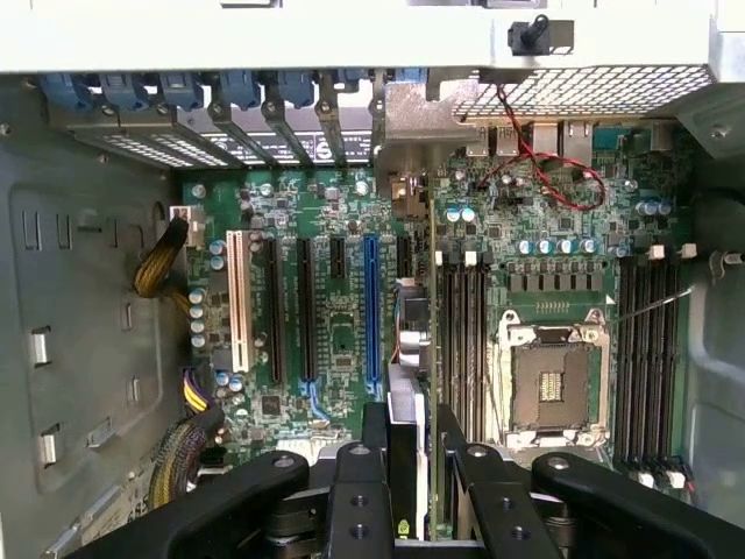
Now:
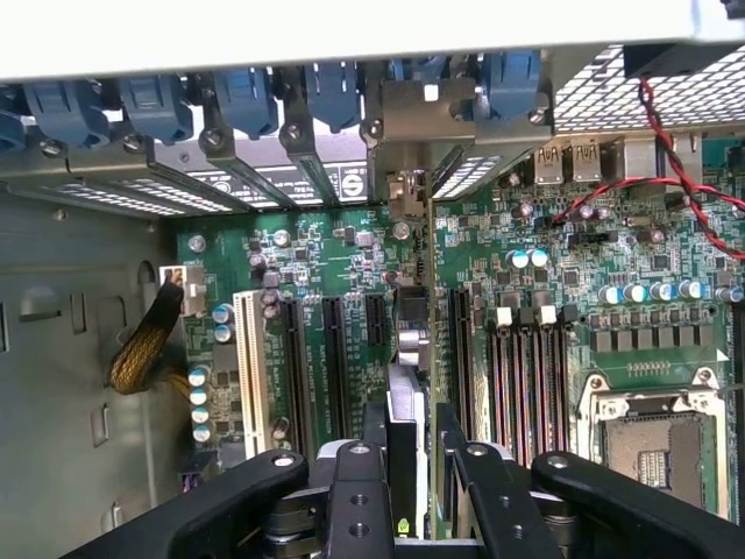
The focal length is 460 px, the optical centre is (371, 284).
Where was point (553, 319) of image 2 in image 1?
[474, 262]
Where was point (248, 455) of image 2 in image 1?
[234, 362]
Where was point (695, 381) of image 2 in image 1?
[587, 318]
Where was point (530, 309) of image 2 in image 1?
[457, 253]
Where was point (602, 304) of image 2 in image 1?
[518, 254]
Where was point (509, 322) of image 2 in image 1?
[440, 263]
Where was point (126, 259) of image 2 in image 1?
[144, 198]
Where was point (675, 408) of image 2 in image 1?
[570, 339]
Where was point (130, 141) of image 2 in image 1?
[162, 107]
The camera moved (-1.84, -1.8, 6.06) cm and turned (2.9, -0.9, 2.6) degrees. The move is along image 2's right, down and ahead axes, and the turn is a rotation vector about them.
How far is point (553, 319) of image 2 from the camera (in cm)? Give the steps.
Match in image 1: (474, 262)
Lens distortion: small
With the camera's turn undone = (474, 262) rotated by (-2.9, 0.9, -2.6) degrees = (481, 280)
Disparity in x = 481 - 553 = -72 px
Pixels from centre = 481 - 371 = 110 px
Depth = (focal length * move right - pixels from centre * move ahead) / disparity = (460 * (-1.84) - 110 * 6.06) / (-72) = (-846.4 - 666.6) / (-72) = -1513 / (-72) = 21.0 cm
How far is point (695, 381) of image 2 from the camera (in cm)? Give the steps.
Match in image 1: (587, 318)
Lens distortion: small
With the camera's turn undone = (587, 318) rotated by (-2.9, 0.9, -2.6) degrees = (599, 332)
Disparity in x = 599 - 695 = -96 px
Pixels from centre = 599 - 371 = 228 px
Depth = (focal length * move right - pixels from centre * move ahead) / disparity = (460 * (-1.84) - 228 * 6.06) / (-96) = (-846.4 - 1381.68) / (-96) = -2228.08 / (-96) = 23.2 cm
